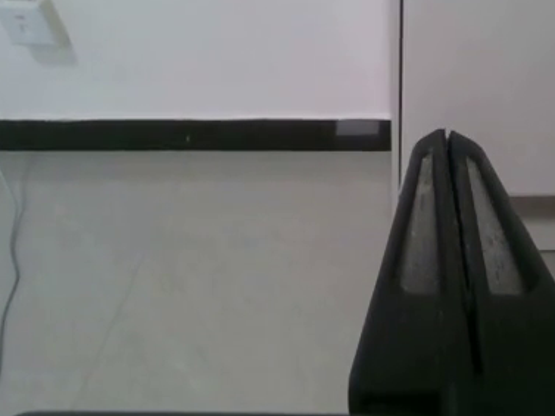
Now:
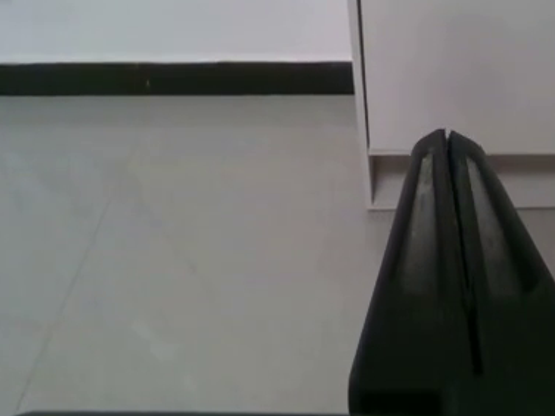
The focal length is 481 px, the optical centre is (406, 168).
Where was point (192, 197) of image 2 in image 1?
[229, 241]
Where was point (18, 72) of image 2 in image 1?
[73, 128]
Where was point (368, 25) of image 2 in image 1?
[408, 78]
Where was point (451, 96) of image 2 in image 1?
[476, 141]
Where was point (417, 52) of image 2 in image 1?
[448, 101]
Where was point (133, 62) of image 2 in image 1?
[178, 119]
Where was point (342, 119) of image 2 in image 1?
[367, 171]
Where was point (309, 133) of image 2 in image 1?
[338, 183]
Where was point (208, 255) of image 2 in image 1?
[245, 294]
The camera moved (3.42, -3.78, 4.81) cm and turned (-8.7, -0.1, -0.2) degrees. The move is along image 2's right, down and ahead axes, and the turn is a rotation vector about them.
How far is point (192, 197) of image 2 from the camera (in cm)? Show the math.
Same point in image 1: (229, 241)
Lens distortion: small
Without the rotation = (229, 241) rotated by (8.7, 0.1, 0.2) degrees = (232, 167)
Parallax in x = 232 - 192 = 40 px
Pixels from centre = 232 - 406 = -174 px
Depth = (focal length · move right - pixels from centre · move ahead) / parallax = (481 · 3.42 - (-174) · 4.81) / 40 = (1645.02 - (-836.94)) / 40 = 2481.96 / 40 = 62.0 cm
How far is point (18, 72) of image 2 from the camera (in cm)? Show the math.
Same point in image 1: (73, 128)
Lens distortion: too large to triangulate
Estimated depth ≈ 65.9 cm
